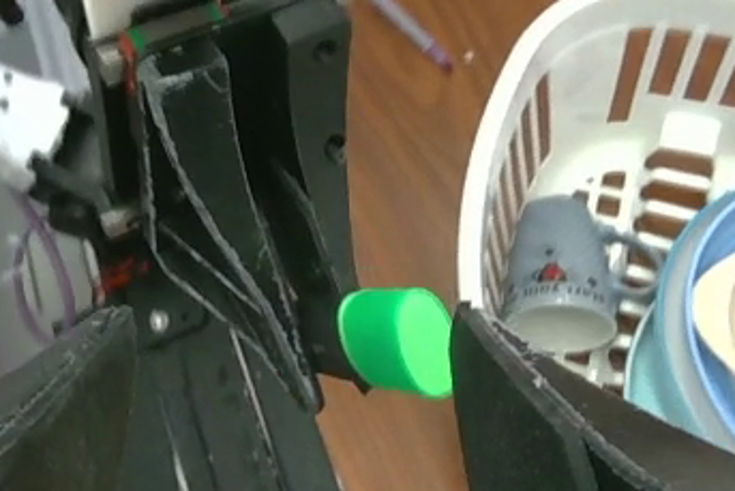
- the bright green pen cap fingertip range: 1.9 in
